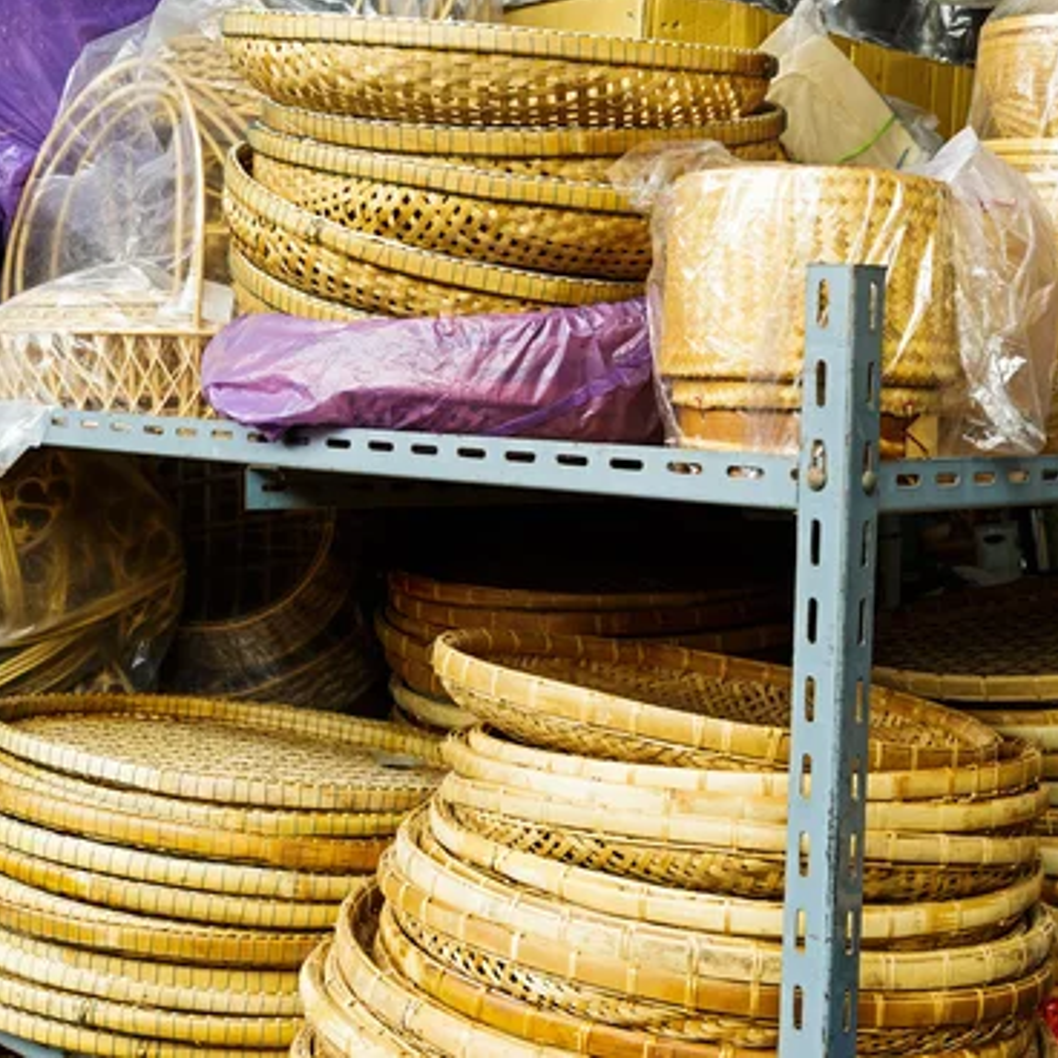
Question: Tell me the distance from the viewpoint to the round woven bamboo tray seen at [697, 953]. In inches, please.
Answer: 69.6 in.

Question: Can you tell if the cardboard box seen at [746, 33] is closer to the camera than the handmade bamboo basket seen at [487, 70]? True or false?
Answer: False.

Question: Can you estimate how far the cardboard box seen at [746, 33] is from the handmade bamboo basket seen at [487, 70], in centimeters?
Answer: approx 40.5 cm

